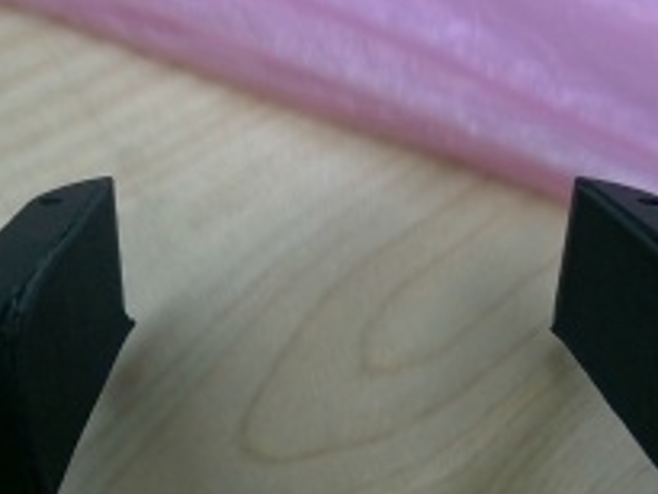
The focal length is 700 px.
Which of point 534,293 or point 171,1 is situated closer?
point 534,293

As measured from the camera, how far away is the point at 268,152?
0.123 meters

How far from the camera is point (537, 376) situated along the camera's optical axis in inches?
4.22

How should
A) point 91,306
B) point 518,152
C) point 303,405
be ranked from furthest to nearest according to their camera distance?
point 518,152 → point 303,405 → point 91,306

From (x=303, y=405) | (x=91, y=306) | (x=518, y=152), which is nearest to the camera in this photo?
(x=91, y=306)

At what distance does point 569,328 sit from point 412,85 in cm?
5.2

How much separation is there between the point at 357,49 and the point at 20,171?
0.066 m

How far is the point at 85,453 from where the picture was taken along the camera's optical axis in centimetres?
9.9

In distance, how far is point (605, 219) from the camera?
0.295 feet

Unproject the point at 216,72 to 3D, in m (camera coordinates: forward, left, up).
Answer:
(0.130, 0.022, 0.033)

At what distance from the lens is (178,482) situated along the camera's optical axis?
98 millimetres

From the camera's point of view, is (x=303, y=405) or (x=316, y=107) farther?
(x=316, y=107)

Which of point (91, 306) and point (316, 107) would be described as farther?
point (316, 107)

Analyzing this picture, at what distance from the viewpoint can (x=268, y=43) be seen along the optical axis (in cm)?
13.3

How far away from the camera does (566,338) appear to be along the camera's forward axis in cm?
11.1

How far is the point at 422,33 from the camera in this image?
135 millimetres

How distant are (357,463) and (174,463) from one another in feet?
0.086

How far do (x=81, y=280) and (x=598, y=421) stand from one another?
75mm

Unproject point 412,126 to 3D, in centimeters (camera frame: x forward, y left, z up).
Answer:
(12.6, -1.5, 2.2)

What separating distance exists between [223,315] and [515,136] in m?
0.061

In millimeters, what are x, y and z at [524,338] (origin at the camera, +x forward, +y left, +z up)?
(109, -30, -14)

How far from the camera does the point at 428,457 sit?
101 millimetres

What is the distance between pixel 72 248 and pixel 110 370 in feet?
0.106
